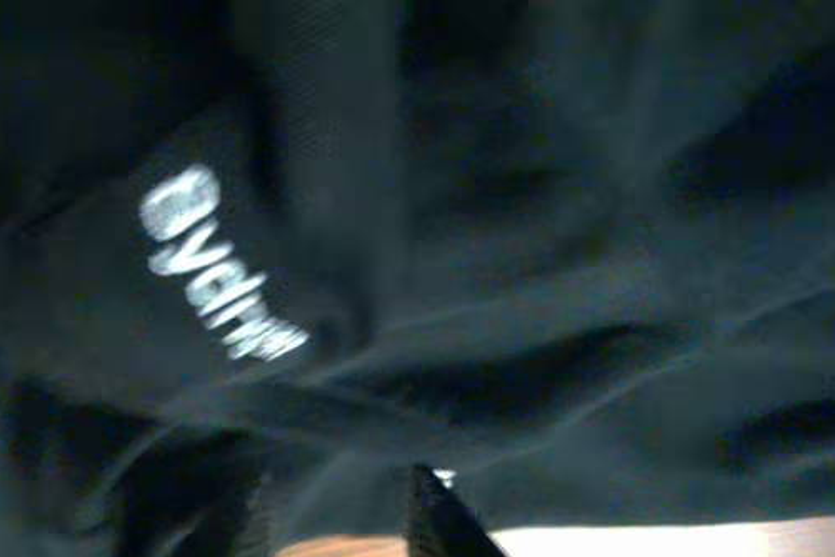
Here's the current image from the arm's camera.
**Horizontal and vertical move so the jaws point at the black fabric at <547, 209>, in centimetres? Number only. Positive means left and up.**
-4.8, 3.6

**how far ahead of the gripper tips is the black fabric at <547, 209> along its axis
[centimetres] Number only.**
5.1

